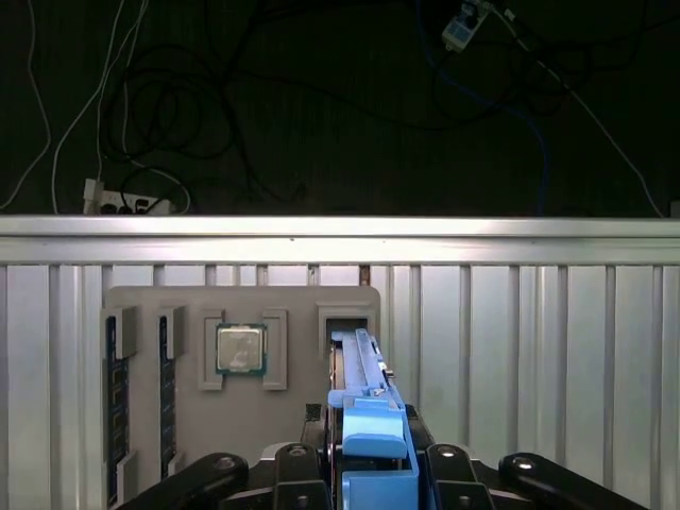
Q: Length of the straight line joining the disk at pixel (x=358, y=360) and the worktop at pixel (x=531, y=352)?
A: About 207mm, straight-line.
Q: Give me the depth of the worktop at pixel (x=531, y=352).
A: Somewhere near 336mm.
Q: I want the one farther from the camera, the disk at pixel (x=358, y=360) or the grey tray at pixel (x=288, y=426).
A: That's the grey tray.
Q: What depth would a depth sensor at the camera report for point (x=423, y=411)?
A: The depth is 334mm.
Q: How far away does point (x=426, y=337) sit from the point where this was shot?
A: About 333mm from the camera.
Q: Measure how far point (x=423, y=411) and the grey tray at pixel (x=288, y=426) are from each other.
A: I'd say 107mm.
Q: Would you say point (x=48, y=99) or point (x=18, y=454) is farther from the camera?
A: Point (x=48, y=99) is the farther one.
